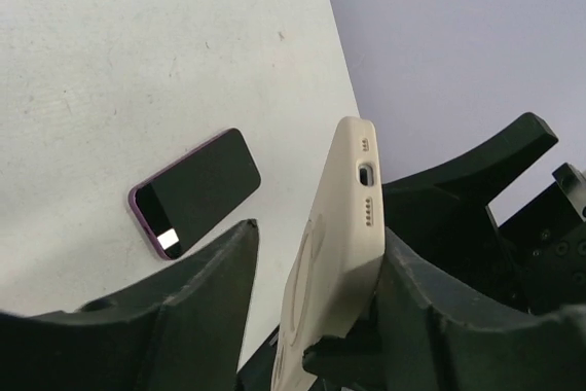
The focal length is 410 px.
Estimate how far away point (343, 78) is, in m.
0.681
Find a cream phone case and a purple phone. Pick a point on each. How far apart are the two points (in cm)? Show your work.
Cream phone case: at (332, 279), depth ≈ 12.6 cm
Purple phone: at (181, 202), depth ≈ 35.6 cm
Gap in the image plane ≈ 13.1 cm
Depth gap = 35.6 - 12.6 = 23.0 cm
Distance = √(gap in the image plane² + depth gap²) = √(13.1² + 23.0²) = 26.5 cm
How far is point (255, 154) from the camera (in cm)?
46.0
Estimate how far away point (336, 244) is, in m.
0.128
